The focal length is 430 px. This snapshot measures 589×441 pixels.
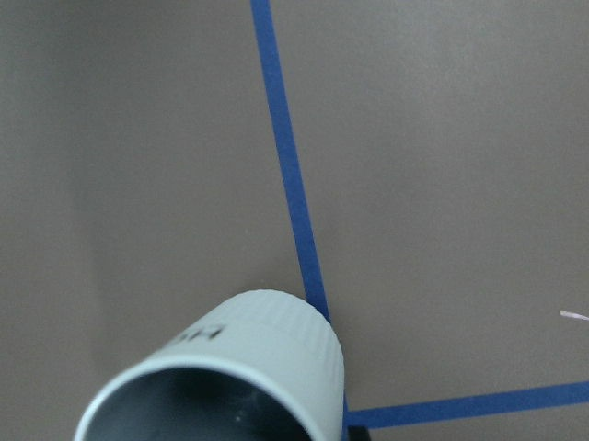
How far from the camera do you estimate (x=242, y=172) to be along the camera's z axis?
0.741 feet

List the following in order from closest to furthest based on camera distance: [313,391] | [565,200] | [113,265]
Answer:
[313,391], [565,200], [113,265]

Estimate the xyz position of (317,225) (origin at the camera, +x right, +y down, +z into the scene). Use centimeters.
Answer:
(1.2, 0.3, 22.1)

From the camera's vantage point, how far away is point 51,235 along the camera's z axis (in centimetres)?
23.9

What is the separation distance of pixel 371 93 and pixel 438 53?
3.8cm

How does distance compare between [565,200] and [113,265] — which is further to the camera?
[113,265]

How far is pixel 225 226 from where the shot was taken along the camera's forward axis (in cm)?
22.6

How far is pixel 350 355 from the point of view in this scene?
0.217 metres

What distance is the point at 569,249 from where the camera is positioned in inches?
8.08

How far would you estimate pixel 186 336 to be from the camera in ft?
0.569

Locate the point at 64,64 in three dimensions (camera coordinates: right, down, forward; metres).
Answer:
(-0.131, -0.088, 0.240)

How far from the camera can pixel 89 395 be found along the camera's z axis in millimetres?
235

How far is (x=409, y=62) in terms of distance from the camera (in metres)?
0.216

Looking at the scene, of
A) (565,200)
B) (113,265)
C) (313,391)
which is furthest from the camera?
(113,265)

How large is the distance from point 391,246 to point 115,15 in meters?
0.198

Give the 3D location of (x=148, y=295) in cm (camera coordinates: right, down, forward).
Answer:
(-8.0, 4.2, 23.1)

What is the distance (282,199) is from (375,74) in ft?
0.263

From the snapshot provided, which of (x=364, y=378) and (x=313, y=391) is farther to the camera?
(x=364, y=378)

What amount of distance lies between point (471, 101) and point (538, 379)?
0.141 metres

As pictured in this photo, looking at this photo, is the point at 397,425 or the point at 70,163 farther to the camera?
the point at 70,163

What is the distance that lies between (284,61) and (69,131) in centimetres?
12.7

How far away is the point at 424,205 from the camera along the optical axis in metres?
0.214

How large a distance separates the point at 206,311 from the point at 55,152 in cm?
12.5
